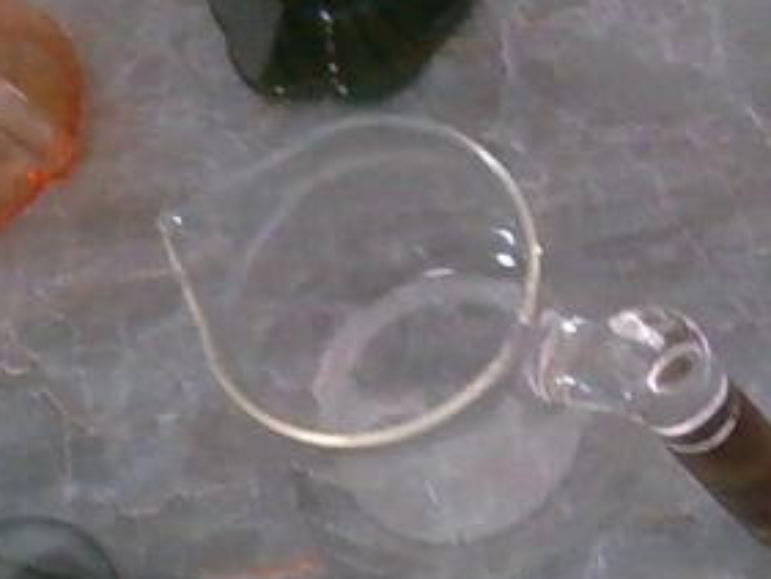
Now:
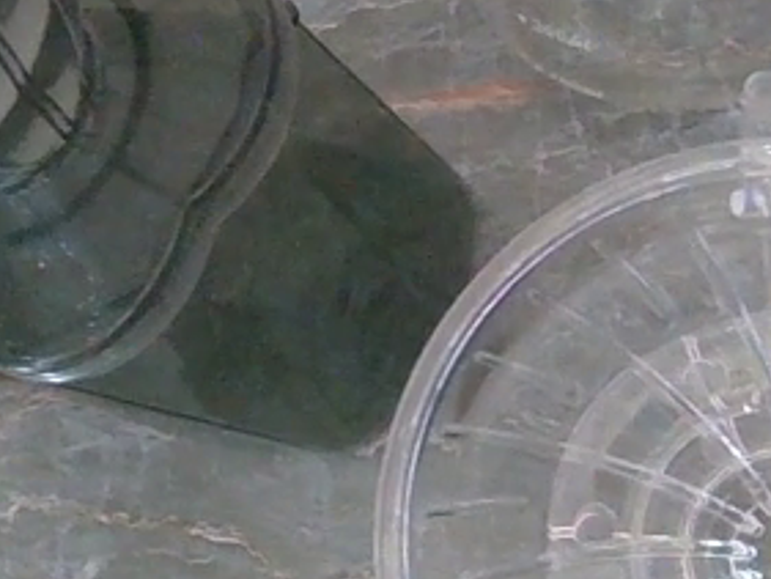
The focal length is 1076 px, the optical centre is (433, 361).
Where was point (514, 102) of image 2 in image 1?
[316, 574]
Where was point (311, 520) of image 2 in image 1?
out of view
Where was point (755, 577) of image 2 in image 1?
out of view
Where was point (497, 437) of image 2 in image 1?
out of view
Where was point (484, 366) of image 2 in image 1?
out of view
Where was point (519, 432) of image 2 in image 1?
out of view
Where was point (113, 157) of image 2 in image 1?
out of view
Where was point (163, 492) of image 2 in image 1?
out of view
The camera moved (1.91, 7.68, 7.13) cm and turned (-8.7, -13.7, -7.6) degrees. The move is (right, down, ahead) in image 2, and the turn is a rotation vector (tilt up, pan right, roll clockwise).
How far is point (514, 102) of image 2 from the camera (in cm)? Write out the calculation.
Match in image 1: (316, 574)
Lens distortion: small
Corrected for the turn = (316, 574) rotated by (8.7, 13.7, 7.6) degrees = (558, 408)
Disparity in y = 408 - 102 = 306 px
Pixels from centre = 408 - 361 = 47 px
Depth = (focal length * move down - pixels from centre * move ahead) / disparity = (1076 * 7.68 - 47 * 7.13) / 306 = (8263.68 - 335.11) / 306 = 7928.57 / 306 = 25.9 cm
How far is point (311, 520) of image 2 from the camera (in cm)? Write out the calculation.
Match in image 1: out of view, so can't triangulate
Depth: about 25.4 cm
